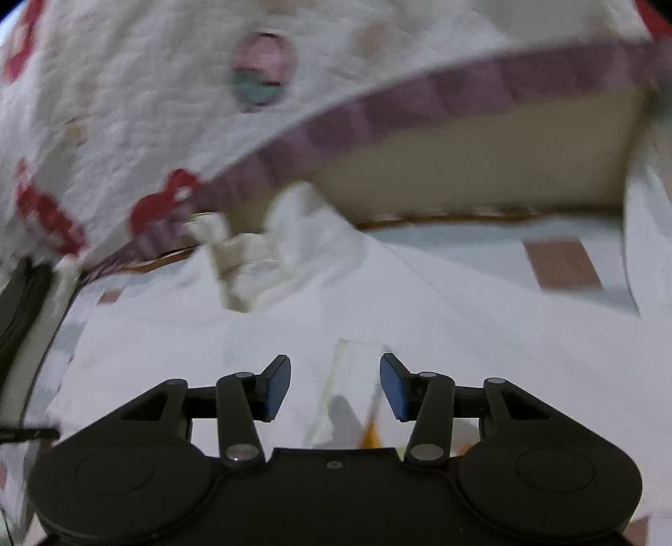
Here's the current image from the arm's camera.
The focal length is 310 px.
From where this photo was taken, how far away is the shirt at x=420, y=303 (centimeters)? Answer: About 20.8 centimeters
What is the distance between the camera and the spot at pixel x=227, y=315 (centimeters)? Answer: About 27.1 centimeters
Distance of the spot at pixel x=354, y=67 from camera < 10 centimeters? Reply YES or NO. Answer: NO
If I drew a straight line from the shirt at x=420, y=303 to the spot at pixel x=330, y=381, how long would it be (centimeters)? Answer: About 8.0 centimeters
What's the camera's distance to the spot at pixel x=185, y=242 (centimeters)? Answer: About 39.0 centimeters
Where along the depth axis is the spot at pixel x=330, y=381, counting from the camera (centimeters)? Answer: About 20.2 centimeters
